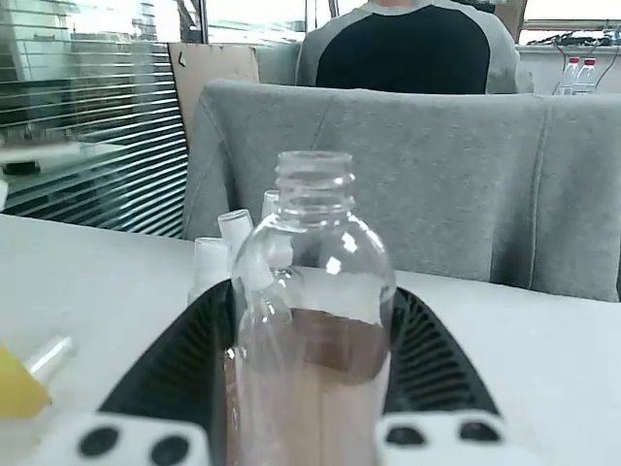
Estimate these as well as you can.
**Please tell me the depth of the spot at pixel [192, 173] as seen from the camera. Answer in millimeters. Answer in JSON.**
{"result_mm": 527}

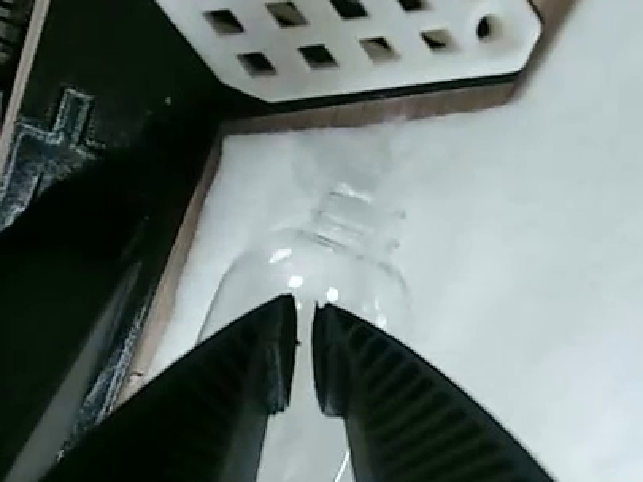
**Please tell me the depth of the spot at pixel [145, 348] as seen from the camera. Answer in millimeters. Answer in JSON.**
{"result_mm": 184}

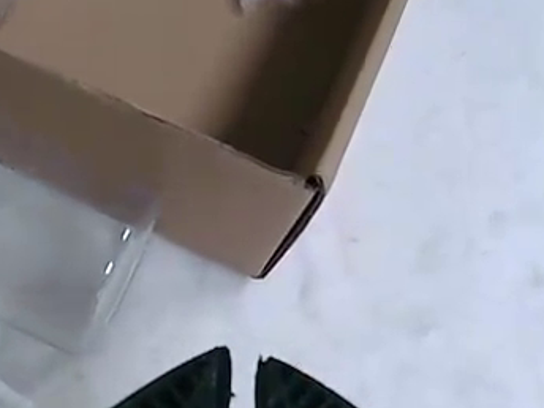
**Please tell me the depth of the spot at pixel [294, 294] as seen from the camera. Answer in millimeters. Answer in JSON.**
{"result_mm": 203}

